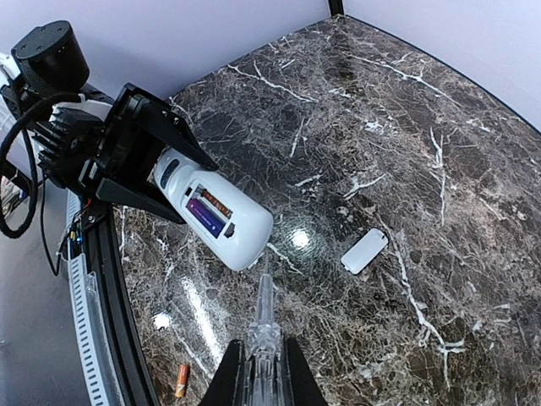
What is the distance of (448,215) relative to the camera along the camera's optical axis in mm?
319

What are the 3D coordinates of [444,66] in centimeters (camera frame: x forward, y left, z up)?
(45.6, -36.3, 27.4)

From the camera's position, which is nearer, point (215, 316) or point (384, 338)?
point (384, 338)

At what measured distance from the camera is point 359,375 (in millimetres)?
260

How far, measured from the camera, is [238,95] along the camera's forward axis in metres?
0.564

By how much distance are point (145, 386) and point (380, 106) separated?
55.4 cm

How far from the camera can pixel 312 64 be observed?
1.820 ft

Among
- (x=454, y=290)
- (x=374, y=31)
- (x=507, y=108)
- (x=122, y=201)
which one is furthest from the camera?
(x=374, y=31)

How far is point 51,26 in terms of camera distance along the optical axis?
183mm

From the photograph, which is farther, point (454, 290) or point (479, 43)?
point (479, 43)

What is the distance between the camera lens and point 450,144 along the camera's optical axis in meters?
0.368

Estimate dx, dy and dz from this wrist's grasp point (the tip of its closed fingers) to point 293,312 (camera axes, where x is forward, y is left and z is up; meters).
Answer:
(0.225, -0.036, -0.074)

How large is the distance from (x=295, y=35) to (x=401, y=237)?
22.42 inches

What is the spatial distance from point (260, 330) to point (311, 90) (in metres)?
0.492

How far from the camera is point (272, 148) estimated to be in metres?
0.459

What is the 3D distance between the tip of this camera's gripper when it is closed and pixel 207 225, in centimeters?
11.8

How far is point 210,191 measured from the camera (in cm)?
20.8

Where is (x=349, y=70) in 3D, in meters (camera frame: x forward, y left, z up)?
(0.514, -0.172, 0.263)

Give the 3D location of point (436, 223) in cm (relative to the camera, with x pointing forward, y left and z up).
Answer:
(31.9, -21.9, -2.5)

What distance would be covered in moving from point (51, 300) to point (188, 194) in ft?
1.458

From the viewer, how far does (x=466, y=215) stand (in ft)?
1.018

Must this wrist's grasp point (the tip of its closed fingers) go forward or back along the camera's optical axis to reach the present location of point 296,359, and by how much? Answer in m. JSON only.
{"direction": "back", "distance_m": 0.017}

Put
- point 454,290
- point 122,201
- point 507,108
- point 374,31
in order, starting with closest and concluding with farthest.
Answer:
point 122,201 → point 454,290 → point 507,108 → point 374,31

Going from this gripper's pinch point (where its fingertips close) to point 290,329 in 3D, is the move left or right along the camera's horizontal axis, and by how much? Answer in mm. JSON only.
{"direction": "right", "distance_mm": 31}

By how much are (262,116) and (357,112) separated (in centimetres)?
17.0

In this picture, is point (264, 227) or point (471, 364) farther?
point (471, 364)

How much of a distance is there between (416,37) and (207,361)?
0.725m
